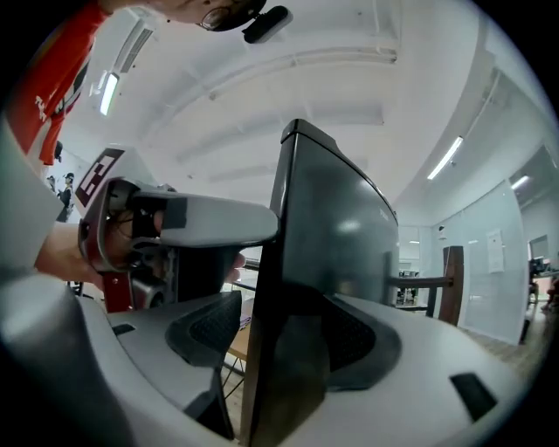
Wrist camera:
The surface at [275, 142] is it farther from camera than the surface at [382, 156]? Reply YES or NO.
YES
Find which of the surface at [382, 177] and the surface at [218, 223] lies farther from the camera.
surface at [382, 177]
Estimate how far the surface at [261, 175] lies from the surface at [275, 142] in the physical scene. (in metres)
1.4
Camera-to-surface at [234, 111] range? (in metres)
2.1
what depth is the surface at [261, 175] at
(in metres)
4.1
